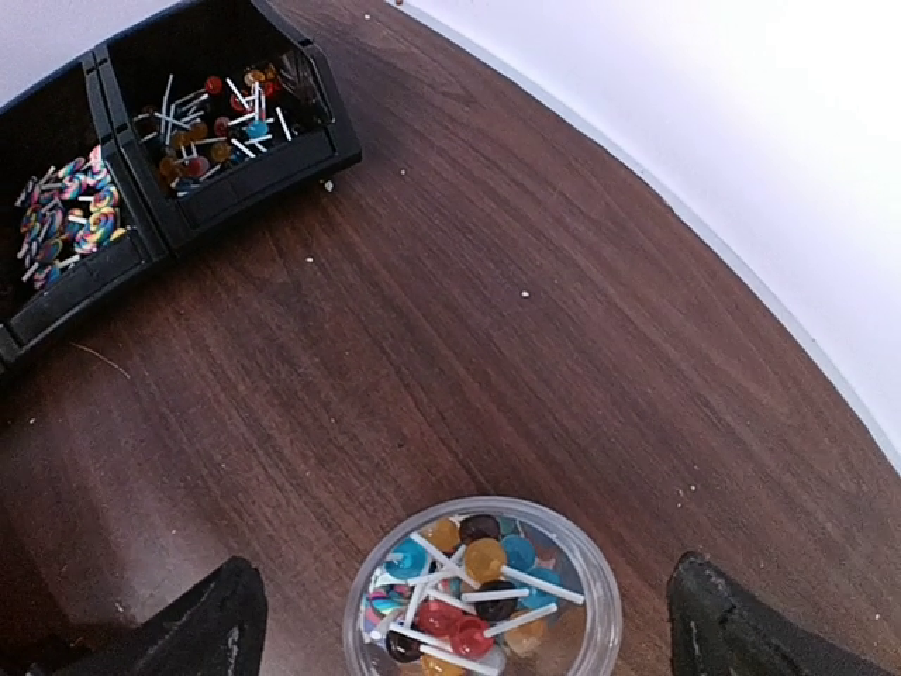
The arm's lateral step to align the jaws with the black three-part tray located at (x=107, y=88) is 8.2 in left.
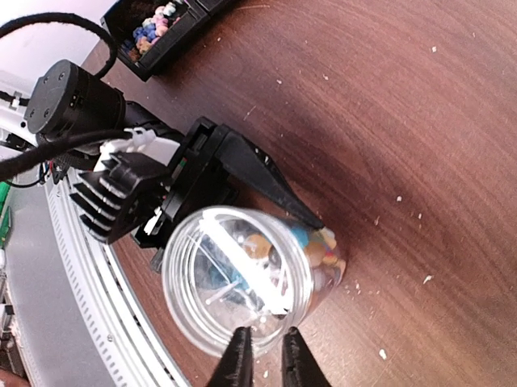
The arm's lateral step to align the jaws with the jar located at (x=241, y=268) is 0.5 in left.
